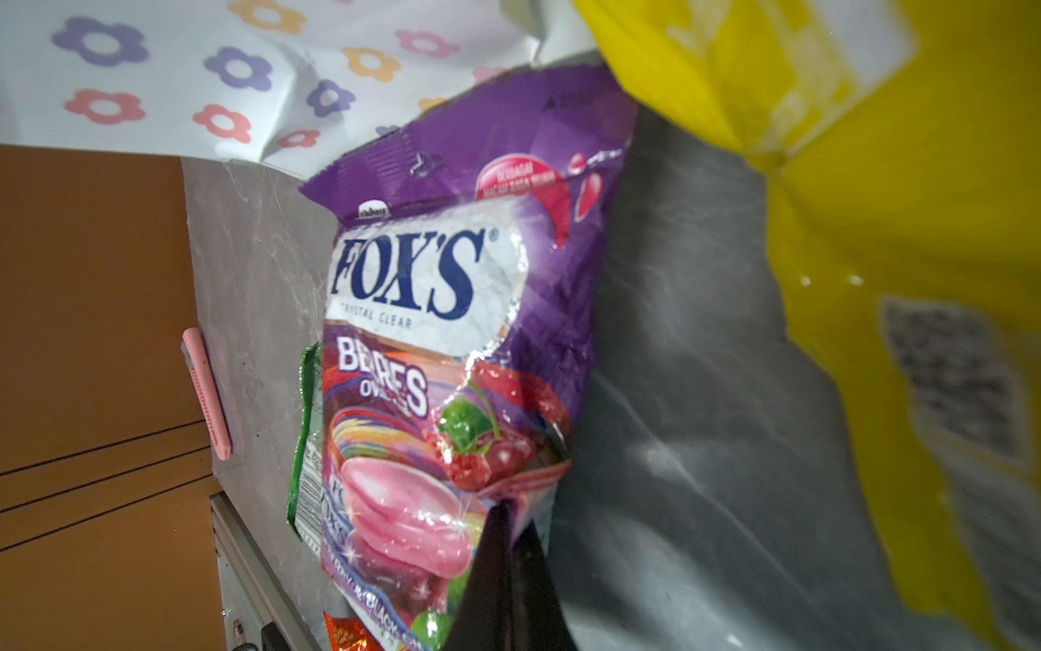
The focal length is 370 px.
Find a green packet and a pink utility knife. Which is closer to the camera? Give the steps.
Green packet: pixel (305, 482), depth ~ 20.4 cm
Pink utility knife: pixel (193, 349), depth ~ 40.0 cm
Compare the depths: 20.4 < 40.0
Answer: green packet
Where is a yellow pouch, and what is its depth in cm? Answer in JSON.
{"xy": [876, 102], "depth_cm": 4.9}
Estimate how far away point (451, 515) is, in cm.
9.7
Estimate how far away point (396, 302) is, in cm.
10.7
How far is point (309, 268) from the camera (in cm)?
21.4
